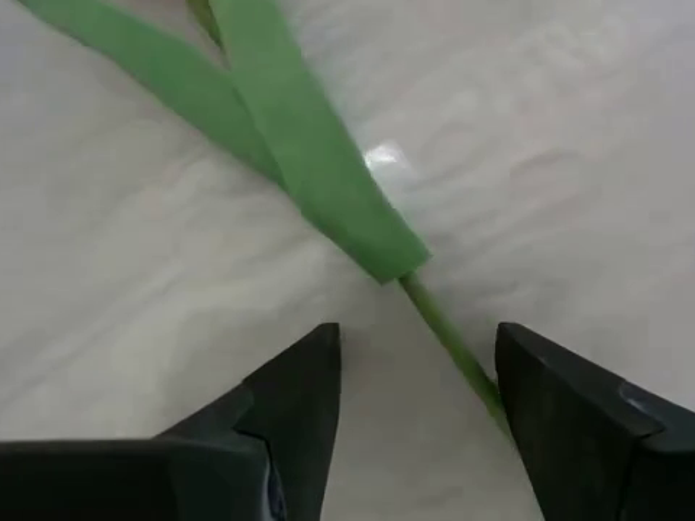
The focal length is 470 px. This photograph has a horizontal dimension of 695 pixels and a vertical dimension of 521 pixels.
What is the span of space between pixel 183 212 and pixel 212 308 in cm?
2.4

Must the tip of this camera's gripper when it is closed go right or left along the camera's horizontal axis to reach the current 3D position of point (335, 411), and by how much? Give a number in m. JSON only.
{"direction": "left", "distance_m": 0.019}

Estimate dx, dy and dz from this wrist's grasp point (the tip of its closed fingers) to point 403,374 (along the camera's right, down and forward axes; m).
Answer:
(-0.003, 0.008, 0.006)

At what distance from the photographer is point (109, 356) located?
116mm

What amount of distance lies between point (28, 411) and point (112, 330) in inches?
1.11

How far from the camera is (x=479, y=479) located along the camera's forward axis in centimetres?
11.4

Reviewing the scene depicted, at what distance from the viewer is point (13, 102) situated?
0.382 ft

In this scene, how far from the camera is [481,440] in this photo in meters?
0.114

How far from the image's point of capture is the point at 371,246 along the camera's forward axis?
0.112m

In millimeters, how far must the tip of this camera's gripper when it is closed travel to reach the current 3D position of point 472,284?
21

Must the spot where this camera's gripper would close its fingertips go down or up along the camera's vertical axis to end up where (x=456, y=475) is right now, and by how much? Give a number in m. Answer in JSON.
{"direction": "down", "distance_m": 0.033}

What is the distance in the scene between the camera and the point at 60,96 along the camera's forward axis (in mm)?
116

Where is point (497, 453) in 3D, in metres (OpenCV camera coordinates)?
(0.037, 0.048, 0.114)

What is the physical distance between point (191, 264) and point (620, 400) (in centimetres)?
9.4

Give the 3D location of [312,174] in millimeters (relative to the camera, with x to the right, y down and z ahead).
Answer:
(-8, -20, 112)

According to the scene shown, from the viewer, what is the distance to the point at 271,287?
0.115 meters

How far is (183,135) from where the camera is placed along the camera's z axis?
116 millimetres

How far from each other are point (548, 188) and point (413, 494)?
83mm

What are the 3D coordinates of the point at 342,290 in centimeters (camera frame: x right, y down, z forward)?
(-0.1, 0.7, 11.5)

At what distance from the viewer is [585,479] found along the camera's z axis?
6.7cm

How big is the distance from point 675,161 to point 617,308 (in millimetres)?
40

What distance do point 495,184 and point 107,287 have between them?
0.098 meters
